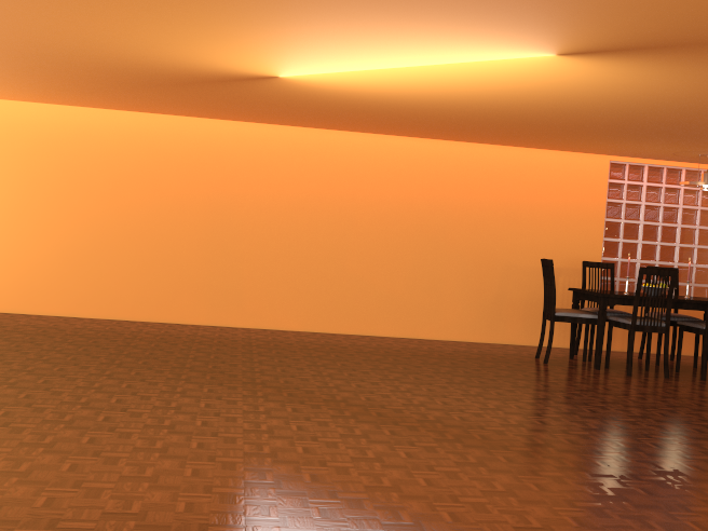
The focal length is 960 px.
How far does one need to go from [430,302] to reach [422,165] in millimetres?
1206

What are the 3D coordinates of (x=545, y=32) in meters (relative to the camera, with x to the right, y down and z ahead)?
(0.74, -0.90, 3.67)

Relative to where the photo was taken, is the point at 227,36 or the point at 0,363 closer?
the point at 227,36

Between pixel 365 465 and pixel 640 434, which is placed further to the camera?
pixel 640 434

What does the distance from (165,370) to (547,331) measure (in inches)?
161

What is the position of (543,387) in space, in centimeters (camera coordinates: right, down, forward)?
(120, 78, 605)

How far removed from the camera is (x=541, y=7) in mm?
3283

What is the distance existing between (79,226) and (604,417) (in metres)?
4.80

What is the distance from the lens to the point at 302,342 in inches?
295

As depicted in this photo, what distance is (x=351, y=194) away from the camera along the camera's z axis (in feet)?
27.2

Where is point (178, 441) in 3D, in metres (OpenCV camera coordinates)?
(-0.70, 0.71, 3.85)

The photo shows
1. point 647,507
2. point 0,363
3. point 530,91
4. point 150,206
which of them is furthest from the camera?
point 150,206

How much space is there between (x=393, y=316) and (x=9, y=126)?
3597 millimetres

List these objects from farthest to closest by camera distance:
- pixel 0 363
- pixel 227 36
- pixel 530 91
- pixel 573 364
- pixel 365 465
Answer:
pixel 573 364 > pixel 0 363 > pixel 530 91 > pixel 227 36 > pixel 365 465

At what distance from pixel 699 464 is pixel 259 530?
222cm

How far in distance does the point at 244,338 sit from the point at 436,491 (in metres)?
4.28

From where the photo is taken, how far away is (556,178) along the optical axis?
852 cm

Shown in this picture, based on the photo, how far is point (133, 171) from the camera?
8.08 m

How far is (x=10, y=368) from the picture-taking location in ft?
17.3

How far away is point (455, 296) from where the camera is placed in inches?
333

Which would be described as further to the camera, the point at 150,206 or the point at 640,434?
the point at 150,206

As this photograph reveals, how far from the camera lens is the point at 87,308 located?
26.5 feet

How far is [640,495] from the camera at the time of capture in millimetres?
3526
